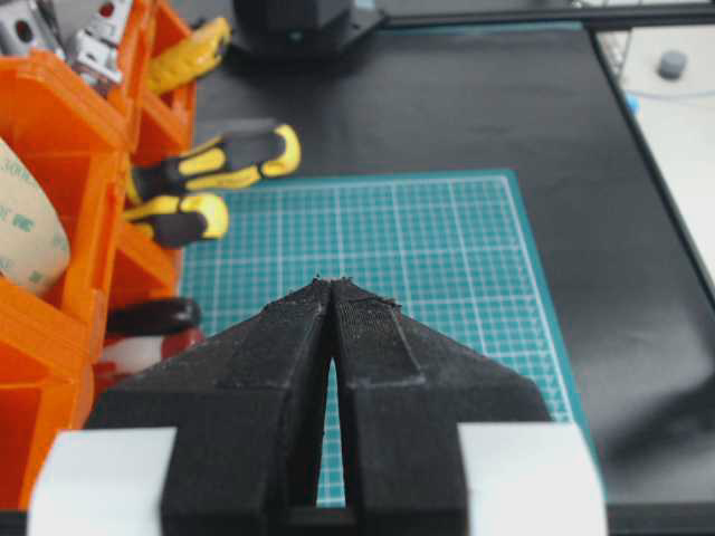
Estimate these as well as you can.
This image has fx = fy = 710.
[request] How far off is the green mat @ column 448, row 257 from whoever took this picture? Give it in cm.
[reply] 57.6 centimeters
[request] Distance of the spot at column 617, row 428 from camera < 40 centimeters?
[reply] No
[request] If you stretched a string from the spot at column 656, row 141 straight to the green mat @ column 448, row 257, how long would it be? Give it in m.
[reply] 1.397 meters
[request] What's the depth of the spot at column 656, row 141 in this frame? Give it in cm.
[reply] 175.5 centimeters
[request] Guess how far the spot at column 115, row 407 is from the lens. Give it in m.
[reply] 0.076 meters
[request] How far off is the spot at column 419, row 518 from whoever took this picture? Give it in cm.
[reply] 6.3 centimeters
